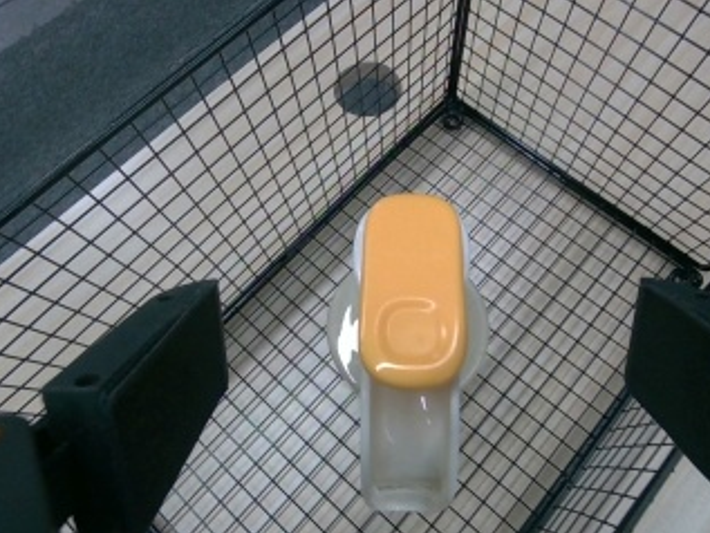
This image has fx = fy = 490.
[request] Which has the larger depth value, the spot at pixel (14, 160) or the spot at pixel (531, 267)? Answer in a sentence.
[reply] The spot at pixel (14, 160), it's more distant.
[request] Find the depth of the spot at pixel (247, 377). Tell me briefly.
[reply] Around 11.2 inches.
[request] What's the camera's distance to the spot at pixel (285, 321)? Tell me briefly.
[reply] Close to 11.6 inches.
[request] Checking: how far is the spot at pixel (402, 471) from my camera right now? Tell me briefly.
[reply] Roughly 4.9 inches from the viewpoint.
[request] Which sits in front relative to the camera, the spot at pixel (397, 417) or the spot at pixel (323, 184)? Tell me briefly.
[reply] the spot at pixel (397, 417)
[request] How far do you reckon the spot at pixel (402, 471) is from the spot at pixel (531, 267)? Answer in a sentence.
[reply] I get 7.9 inches.
